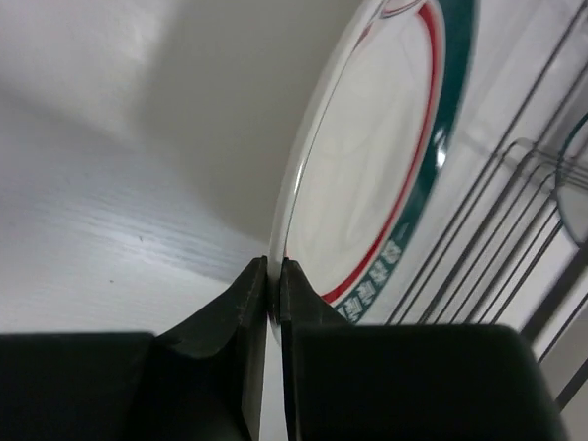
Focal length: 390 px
Prompt: how far between pixel (493, 207) and pixel (104, 234)
Report lengths in m. Roughly is fine.
Response: 0.32 m

Prompt: Tell me the distance from the viewpoint to the table at (90, 197). Report lengths in m. Roughly is fine.
Response: 0.16 m

